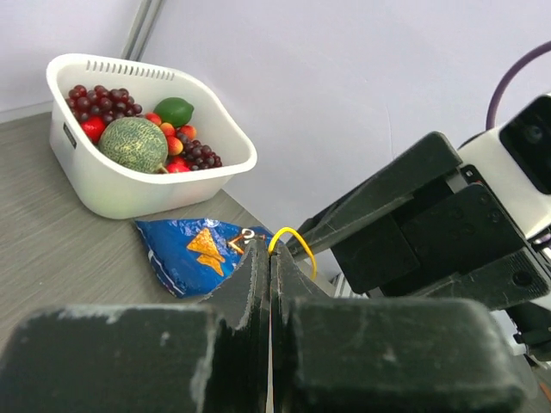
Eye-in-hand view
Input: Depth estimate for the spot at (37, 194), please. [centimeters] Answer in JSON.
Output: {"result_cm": 53}
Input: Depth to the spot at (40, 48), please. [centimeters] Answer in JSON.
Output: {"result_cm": 58}
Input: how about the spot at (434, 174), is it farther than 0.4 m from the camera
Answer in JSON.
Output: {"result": false}
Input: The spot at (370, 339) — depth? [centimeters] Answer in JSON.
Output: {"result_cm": 3}
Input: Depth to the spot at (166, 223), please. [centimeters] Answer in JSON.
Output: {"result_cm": 61}
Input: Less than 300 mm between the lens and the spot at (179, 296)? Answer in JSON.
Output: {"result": false}
